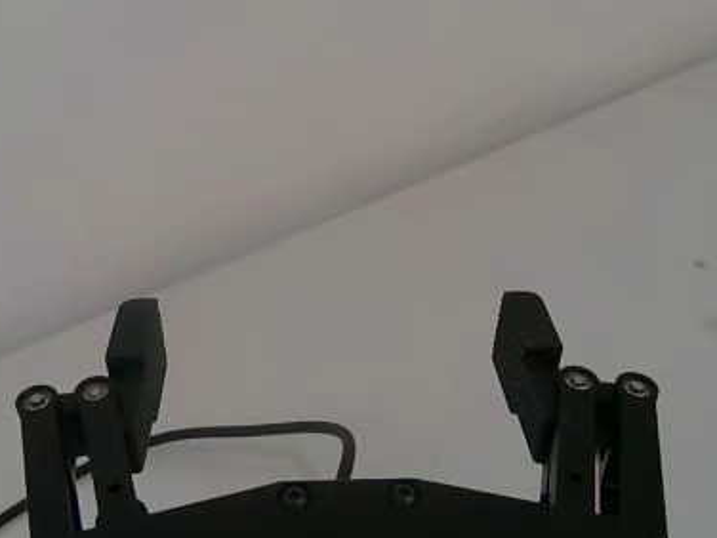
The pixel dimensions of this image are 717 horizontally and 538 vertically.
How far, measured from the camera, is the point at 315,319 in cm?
44.8

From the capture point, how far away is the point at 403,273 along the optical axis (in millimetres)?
466

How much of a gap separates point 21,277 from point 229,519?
347mm

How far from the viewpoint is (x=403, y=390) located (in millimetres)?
391

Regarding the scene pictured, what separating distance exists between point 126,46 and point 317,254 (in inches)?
6.89

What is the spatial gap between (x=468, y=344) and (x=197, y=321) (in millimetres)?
165

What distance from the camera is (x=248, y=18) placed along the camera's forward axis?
430 millimetres

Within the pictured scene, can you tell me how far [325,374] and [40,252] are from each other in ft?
0.576

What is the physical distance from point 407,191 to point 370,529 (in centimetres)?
43.1

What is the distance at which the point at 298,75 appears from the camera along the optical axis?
0.459 meters

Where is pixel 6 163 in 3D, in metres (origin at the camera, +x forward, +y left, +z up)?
(0.386, 0.187, 0.056)

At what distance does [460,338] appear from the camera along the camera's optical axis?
1.346 feet

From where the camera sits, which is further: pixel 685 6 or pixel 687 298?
pixel 685 6

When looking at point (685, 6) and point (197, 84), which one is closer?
point (197, 84)

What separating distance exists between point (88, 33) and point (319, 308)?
20.1 cm

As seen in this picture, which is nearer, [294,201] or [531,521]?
[531,521]

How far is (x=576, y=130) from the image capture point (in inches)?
22.49

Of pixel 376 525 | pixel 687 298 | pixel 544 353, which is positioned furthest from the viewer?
pixel 687 298

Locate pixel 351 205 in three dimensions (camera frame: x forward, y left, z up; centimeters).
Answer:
(51.8, 0.5, 4.4)

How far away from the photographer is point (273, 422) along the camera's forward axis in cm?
39.2

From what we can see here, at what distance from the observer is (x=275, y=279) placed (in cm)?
47.9

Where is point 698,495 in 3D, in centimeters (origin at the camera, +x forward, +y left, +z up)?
(30.3, -13.4, -8.9)

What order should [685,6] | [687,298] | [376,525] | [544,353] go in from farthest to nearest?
1. [685,6]
2. [687,298]
3. [544,353]
4. [376,525]
